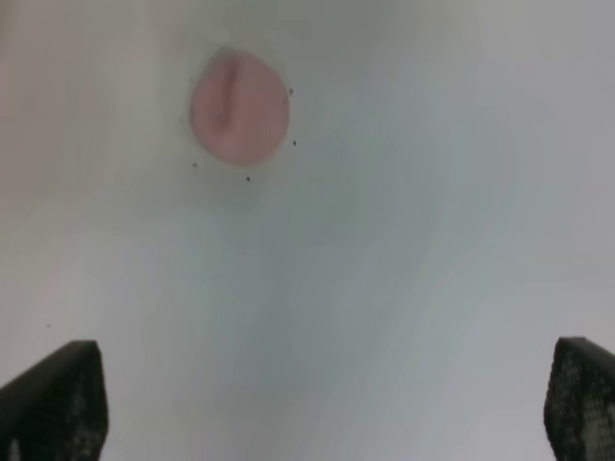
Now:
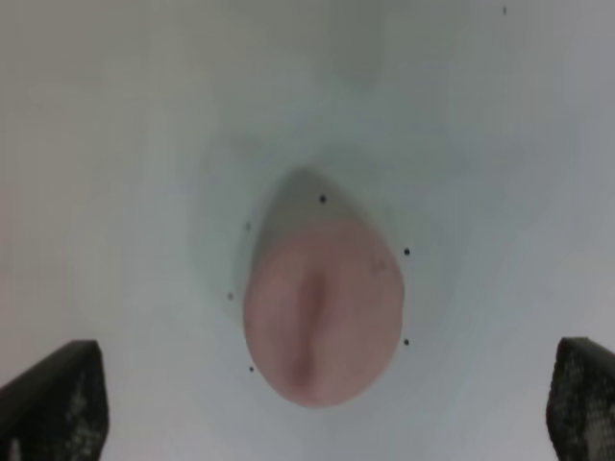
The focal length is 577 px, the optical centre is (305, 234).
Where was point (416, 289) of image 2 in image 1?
[290, 115]
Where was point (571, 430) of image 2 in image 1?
on the gripper
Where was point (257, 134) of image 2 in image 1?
[192, 35]
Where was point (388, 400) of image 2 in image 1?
[277, 184]
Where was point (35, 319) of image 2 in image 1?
[46, 147]
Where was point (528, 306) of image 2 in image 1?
[356, 120]
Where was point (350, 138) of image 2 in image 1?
[246, 35]
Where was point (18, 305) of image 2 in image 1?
[37, 139]
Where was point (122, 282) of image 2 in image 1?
[106, 121]
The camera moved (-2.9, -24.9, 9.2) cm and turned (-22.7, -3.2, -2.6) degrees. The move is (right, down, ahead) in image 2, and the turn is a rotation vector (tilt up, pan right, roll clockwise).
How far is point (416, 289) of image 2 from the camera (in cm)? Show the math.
Same point in image 1: (290, 115)
Lens distortion: small
Without the rotation = (290, 115) rotated by (22.7, 3.2, 2.6) degrees = (335, -160)
Parallax in y = -160 - 289 = -449 px
Pixels from centre = -160 - 234 = -394 px
Depth = (focal length * move down - pixels from centre * move ahead) / parallax = (577 * (-24.9) - (-394) * 9.2) / (-449) = (-14367.3 - (-3624.8)) / (-449) = -10742.5 / (-449) = 23.9 cm
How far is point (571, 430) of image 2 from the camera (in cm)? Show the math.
Same point in image 1: it moves with the camera, so can't triangulate
Depth by eye ≈ 10.7 cm
